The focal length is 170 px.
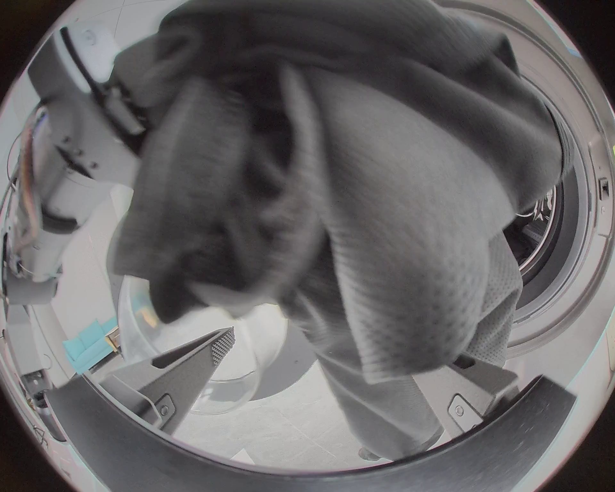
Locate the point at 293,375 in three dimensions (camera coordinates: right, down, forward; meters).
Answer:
(-0.028, 0.246, 0.265)

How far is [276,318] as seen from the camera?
24.8 cm

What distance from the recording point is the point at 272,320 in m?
0.247

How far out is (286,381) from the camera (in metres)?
0.265

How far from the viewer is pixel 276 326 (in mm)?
249

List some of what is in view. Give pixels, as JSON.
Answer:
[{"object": "garment", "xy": [384, 225]}]

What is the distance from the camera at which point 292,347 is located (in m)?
0.257

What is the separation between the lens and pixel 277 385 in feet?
0.861

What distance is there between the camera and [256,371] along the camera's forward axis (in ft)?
0.822

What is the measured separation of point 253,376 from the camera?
0.251 m
